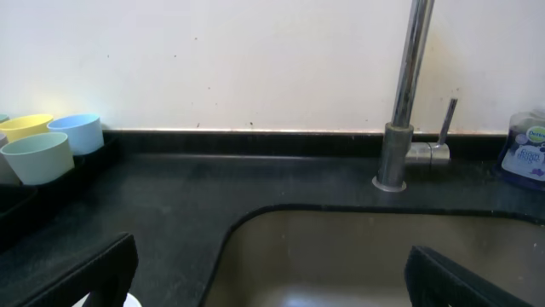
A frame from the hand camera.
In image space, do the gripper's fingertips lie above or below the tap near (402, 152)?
Below.
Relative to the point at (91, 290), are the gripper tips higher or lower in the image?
Higher.
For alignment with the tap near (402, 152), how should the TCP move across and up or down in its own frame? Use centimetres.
17.3 centimetres to the right, 9.8 centimetres down.
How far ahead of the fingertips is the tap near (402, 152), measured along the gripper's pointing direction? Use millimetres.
About 269 millimetres.
